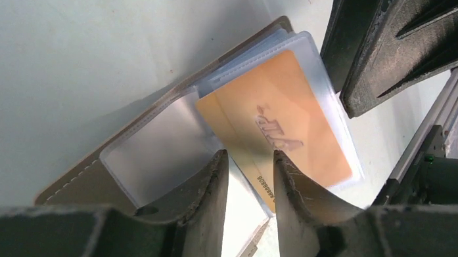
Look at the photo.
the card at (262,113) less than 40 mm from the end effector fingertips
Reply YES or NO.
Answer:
YES.
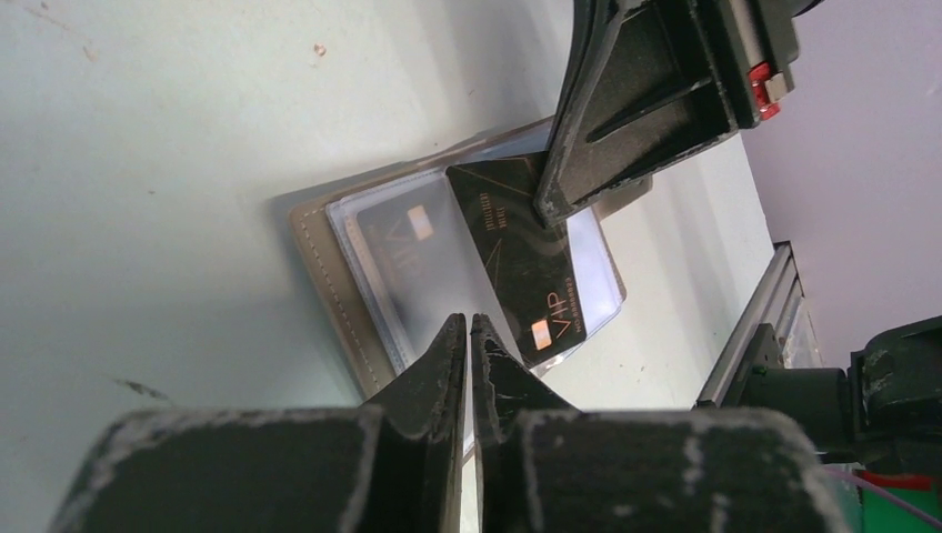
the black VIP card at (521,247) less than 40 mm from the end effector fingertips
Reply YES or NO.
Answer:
NO.
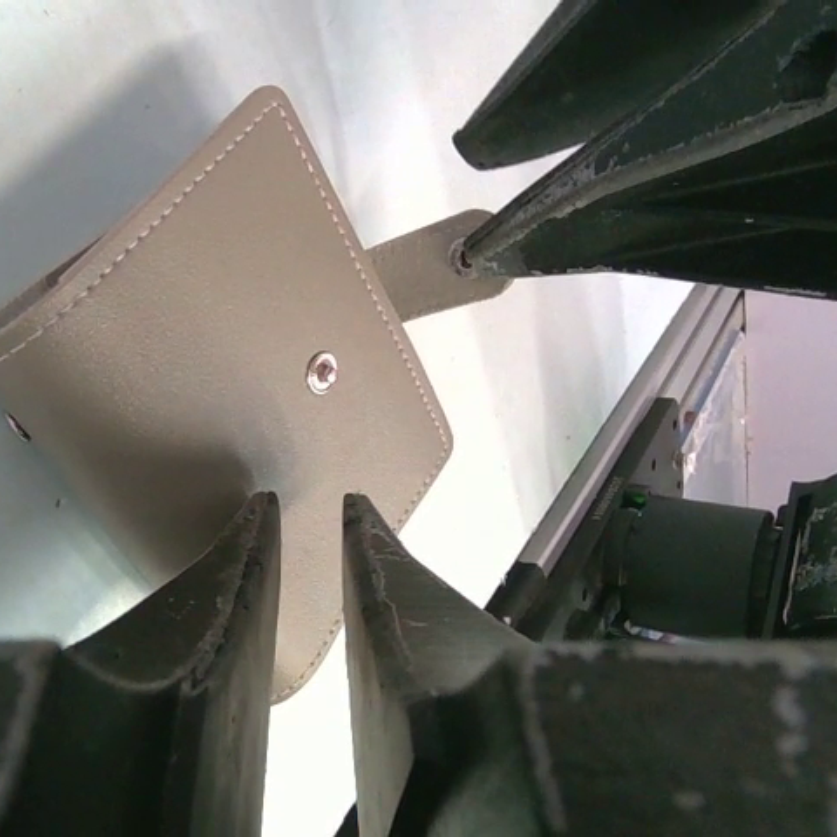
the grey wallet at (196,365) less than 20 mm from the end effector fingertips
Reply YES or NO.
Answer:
NO.
